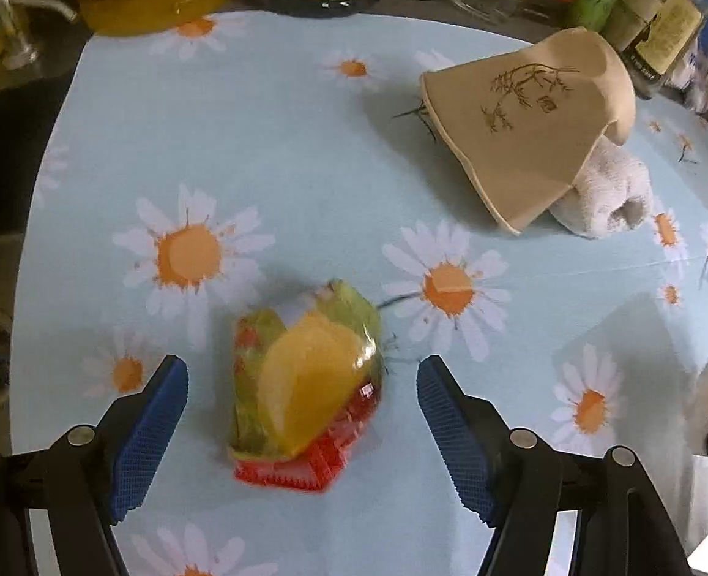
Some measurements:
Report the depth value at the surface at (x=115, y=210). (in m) 0.135
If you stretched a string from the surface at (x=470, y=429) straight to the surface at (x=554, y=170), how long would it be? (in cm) 10.2
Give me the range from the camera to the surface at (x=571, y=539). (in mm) 132
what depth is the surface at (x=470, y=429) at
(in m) 0.083
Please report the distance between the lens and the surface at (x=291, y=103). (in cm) 16.8
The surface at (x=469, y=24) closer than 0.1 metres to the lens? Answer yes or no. no
